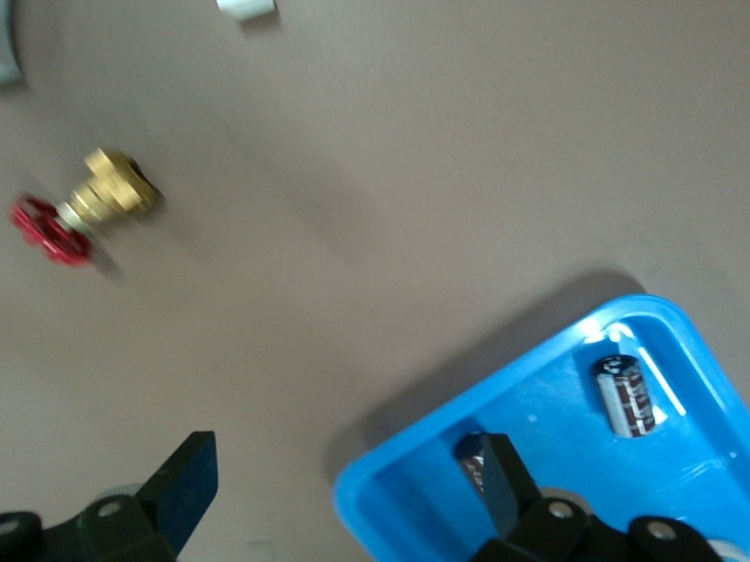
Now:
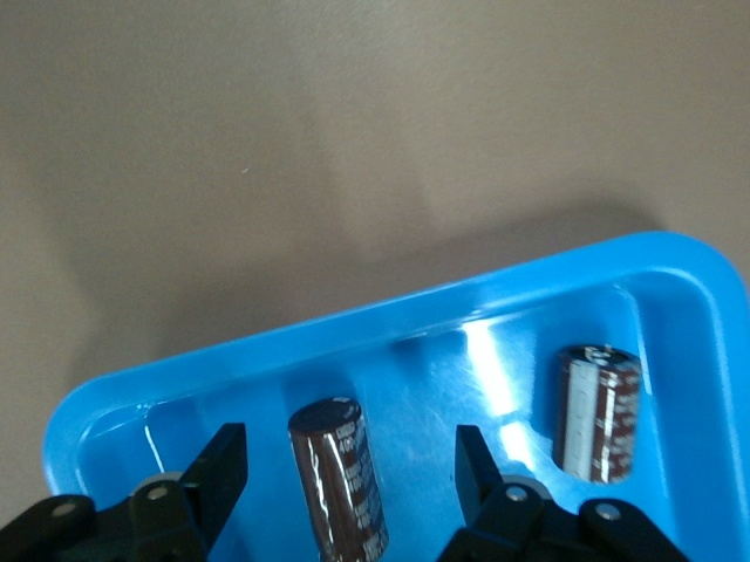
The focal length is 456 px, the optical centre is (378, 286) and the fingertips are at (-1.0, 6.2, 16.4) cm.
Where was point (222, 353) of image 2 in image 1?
[409, 431]
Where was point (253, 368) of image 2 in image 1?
[428, 434]
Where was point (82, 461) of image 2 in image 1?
[357, 508]
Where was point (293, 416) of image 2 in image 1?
[452, 450]
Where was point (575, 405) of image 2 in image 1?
[608, 399]
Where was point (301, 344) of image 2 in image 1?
[449, 418]
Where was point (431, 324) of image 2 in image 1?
[515, 380]
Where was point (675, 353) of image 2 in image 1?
[660, 348]
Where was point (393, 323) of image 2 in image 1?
[495, 386]
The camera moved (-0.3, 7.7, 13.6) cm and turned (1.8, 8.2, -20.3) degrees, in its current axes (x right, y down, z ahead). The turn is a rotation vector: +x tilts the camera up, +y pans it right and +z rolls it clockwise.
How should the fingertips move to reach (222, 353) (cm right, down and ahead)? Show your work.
Match in image 1: (409, 431)
Lens distortion: small
Corrected for the turn = (409, 431) rotated by (-1.8, -8.2, 20.3) degrees = (289, 438)
Disparity in y = 438 - 353 = 85 px
Pixels from centre = 438 - 286 = 152 px
Depth = (focal length * move down - pixels from centre * move ahead) / disparity = (456 * 7.7 - 152 * 13.6) / 85 = (3511.2 - 2067.2) / 85 = 1444 / 85 = 17.0 cm
Right of the camera = (x - centre x) * depth / focal length = (222 - 378) * 17.0 / 456 = -5.8 cm
Down from the camera = (y - centre y) * depth / focal length = (353 - 286) * 17.0 / 456 = 2.5 cm
Offset = (right, down, depth) - fingertips = (-5.8, 2.5, 17.0) - (-1.0, 6.2, 16.4) = (-4.8, -3.7, 0.6) cm
Between the fingers? no
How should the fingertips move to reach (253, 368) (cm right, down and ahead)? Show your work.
Match in image 1: (428, 434)
Lens distortion: small
Corrected for the turn = (428, 434) rotated by (-1.8, -8.2, 20.3) degrees = (306, 447)
Disparity in y = 447 - 368 = 79 px
Pixels from centre = 447 - 286 = 161 px
Depth = (focal length * move down - pixels from centre * move ahead) / disparity = (456 * 7.7 - 161 * 13.6) / 79 = (3511.2 - 2189.6) / 79 = 1321.6 / 79 = 16.7 cm
Right of the camera = (x - centre x) * depth / focal length = (253 - 378) * 16.7 / 456 = -4.6 cm
Down from the camera = (y - centre y) * depth / focal length = (368 - 286) * 16.7 / 456 = 3.0 cm
Offset = (right, down, depth) - fingertips = (-4.6, 3.0, 16.7) - (-1.0, 6.2, 16.4) = (-3.6, -3.2, 0.3) cm
Between the fingers? no
